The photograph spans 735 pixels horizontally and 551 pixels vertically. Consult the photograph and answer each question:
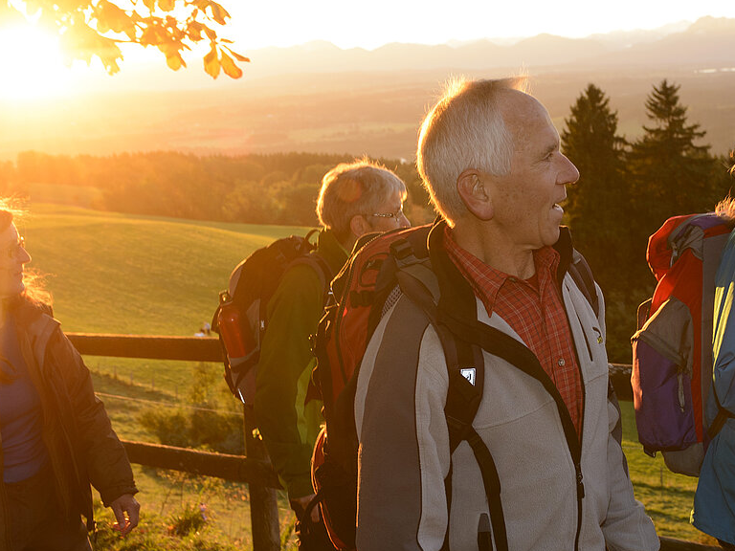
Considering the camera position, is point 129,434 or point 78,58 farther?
point 129,434

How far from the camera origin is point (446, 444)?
208cm

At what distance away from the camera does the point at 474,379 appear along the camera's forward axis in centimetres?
207

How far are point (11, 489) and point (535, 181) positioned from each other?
215 cm

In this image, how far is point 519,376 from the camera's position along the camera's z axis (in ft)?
7.01

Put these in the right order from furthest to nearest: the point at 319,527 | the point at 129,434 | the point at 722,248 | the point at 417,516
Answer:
the point at 129,434
the point at 319,527
the point at 722,248
the point at 417,516

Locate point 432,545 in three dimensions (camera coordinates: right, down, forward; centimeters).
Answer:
(14, 55, 209)

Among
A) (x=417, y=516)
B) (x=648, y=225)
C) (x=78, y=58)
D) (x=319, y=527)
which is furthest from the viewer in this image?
(x=648, y=225)

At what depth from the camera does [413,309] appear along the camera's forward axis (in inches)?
83.3

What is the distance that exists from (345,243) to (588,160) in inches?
2131

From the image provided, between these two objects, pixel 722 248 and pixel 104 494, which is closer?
pixel 722 248

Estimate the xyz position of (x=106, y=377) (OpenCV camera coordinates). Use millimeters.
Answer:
(-8578, 3453, 36327)

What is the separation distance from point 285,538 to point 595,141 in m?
53.7

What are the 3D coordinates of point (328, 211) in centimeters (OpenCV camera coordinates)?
(-12, -23, 372)

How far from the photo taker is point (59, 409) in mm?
3501

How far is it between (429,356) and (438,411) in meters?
0.11

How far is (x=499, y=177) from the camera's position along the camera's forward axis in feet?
7.01

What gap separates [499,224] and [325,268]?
158 centimetres

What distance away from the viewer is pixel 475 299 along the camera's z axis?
214 cm

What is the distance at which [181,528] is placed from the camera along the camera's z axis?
6.41m

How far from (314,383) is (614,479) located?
769 mm

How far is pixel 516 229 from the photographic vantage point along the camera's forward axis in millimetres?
2168
